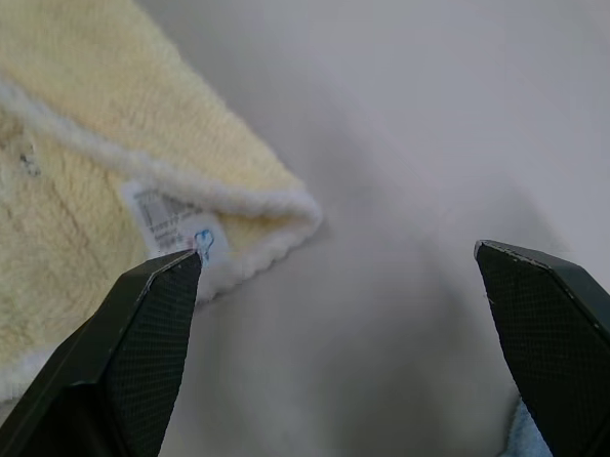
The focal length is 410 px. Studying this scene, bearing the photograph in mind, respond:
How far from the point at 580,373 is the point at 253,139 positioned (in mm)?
111

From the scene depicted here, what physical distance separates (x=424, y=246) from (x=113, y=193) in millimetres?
105

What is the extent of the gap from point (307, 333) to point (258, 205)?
44 millimetres

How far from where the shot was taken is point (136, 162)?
12.1 cm

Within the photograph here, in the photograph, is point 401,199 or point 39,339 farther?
point 401,199

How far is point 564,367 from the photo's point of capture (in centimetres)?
6.9

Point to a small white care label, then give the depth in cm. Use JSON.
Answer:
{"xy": [174, 226], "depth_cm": 12.0}

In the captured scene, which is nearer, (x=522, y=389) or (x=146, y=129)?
(x=522, y=389)

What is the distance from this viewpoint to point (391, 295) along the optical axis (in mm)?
139

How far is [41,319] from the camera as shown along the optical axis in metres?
0.10

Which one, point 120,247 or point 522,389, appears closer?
point 522,389

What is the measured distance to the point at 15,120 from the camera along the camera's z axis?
111 mm

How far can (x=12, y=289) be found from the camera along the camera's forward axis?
9.8cm

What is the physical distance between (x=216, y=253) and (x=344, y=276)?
43 millimetres

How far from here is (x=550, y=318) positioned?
2.88 inches

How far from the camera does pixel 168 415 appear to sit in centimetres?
7.6

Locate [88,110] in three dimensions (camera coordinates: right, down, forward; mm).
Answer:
(-64, -35, 120)

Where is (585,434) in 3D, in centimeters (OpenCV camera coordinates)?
(4.5, 3.3, 6.4)
